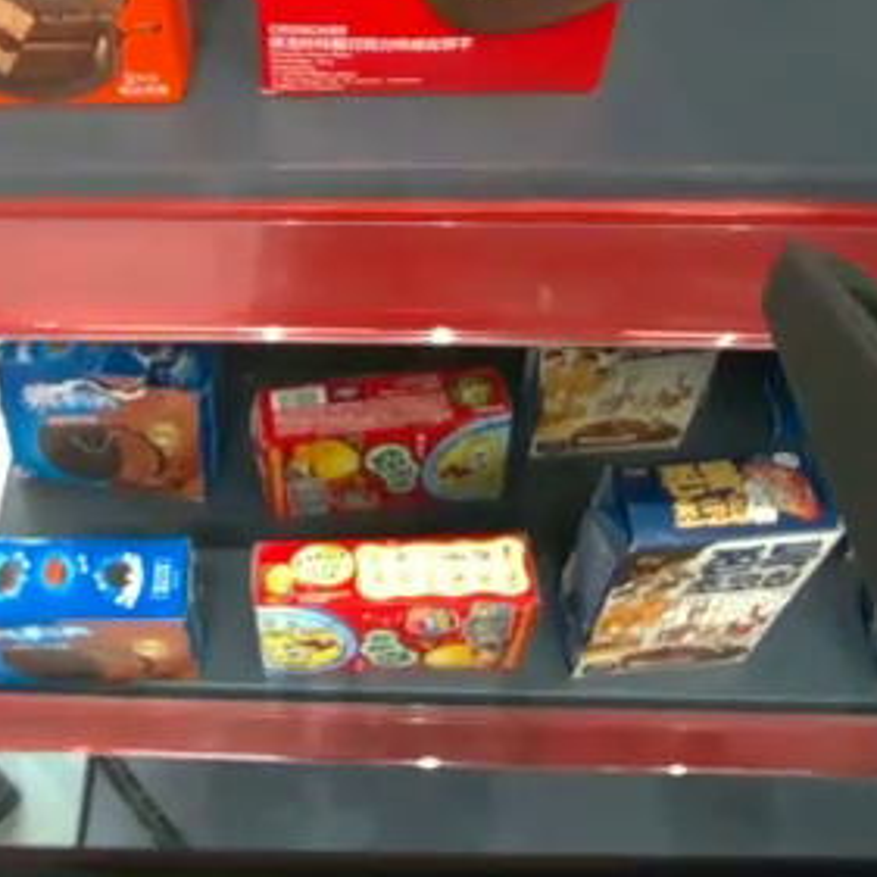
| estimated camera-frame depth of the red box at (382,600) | 52.4 cm |
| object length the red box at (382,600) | 14.1 cm |
